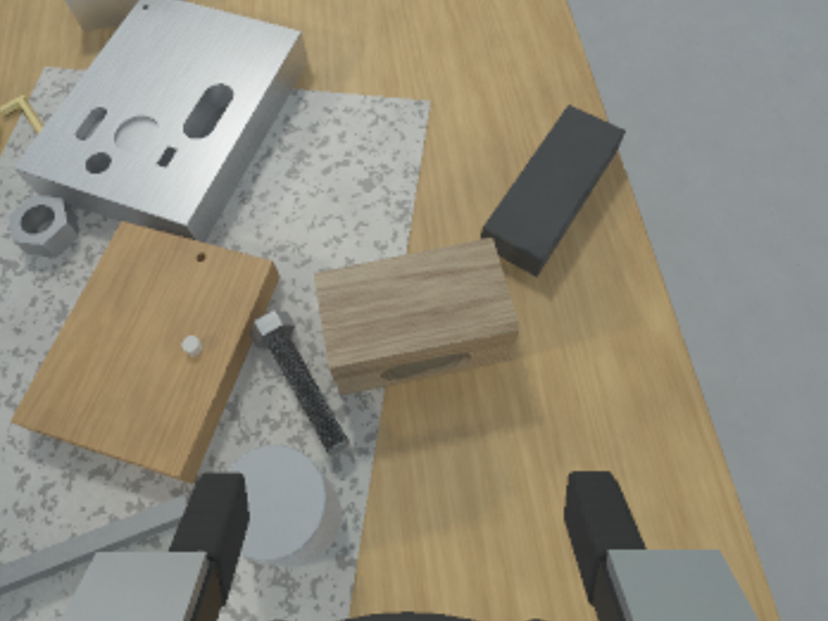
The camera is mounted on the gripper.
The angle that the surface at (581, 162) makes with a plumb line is 90°.
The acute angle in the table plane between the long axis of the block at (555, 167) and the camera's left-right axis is 57°.
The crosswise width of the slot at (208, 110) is 2.4 cm.
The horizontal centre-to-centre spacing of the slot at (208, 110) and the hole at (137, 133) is 5.4 cm.
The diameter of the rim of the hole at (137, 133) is 3.4 cm.
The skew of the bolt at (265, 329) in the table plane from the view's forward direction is 30°.
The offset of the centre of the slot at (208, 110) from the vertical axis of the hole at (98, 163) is 8.6 cm.
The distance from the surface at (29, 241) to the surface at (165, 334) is 13.0 cm.
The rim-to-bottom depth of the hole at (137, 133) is 0.5 cm.
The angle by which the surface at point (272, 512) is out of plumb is 90°.
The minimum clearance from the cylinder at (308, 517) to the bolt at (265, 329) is 1.0 cm.
